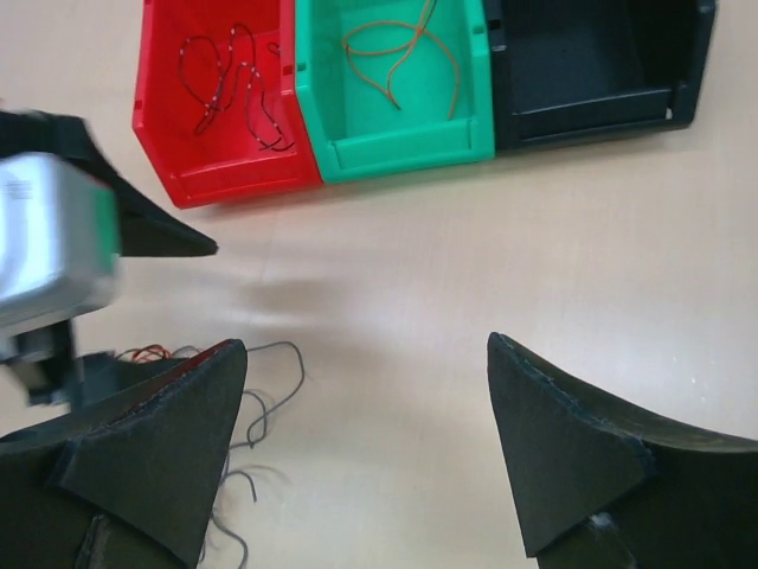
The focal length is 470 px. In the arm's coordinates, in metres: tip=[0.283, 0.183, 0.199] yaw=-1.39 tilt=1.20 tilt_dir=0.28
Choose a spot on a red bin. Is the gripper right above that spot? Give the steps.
Red bin: pixel (217, 119)
Going straight down, the gripper lands at: (437, 395)
Error right in the image ~ -0.172 m
Error up in the image ~ 0.231 m
Image right, in the arm's axes = (cos(yaw), sin(yaw)) = (cos(-1.39), sin(-1.39)) = (0.180, -0.984)
Image up, in the arm's axes = (-sin(yaw), cos(yaw)) = (0.984, 0.180)
Move = error right * image right + error up * image up = -0.172 * (0.180, -0.984) + 0.231 * (0.984, 0.180) = (0.196, 0.211) m
Goal = tip + move = (0.283, 0.183) + (0.196, 0.211) = (0.479, 0.394) m
Length of the move = sqrt(0.196**2 + 0.211**2) = 0.288 m
Lined up (within 0.02 m)? 0.288 >= 0.02, so no
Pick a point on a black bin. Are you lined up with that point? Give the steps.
Black bin: pixel (585, 68)
Going straight down, the gripper lands at: (437, 395)
Error right in the image ~ 0.121 m
Error up in the image ~ 0.229 m
Image right, in the arm's axes = (cos(yaw), sin(yaw)) = (cos(-1.39), sin(-1.39)) = (0.180, -0.984)
Image up, in the arm's axes = (-sin(yaw), cos(yaw)) = (0.984, 0.180)
Move = error right * image right + error up * image up = 0.121 * (0.180, -0.984) + 0.229 * (0.984, 0.180) = (0.247, -0.078) m
Goal = tip + move = (0.283, 0.183) + (0.247, -0.078) = (0.530, 0.105) m
Length of the move = sqrt(0.247**2 + (-0.078)**2) = 0.259 m
Lined up (within 0.02 m)? 0.259 >= 0.02, so no
